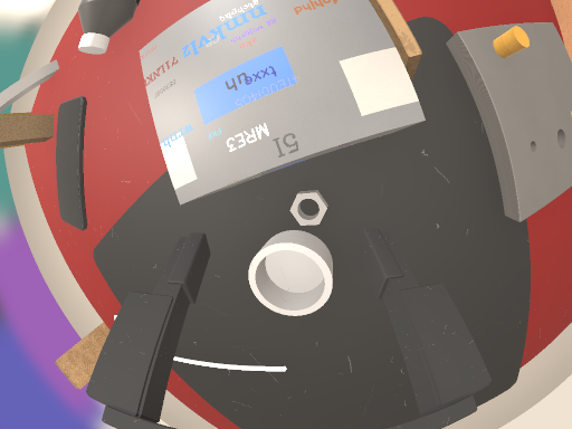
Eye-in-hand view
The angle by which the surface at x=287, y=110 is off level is 0°.
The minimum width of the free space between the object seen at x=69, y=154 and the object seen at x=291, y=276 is 8.8 inches.
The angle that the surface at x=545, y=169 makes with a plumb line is 90°.
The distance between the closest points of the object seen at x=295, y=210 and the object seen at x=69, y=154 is 9.5 inches.
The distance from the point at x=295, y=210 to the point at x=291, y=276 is 1.9 inches.
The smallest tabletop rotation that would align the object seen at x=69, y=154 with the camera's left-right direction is 82°.
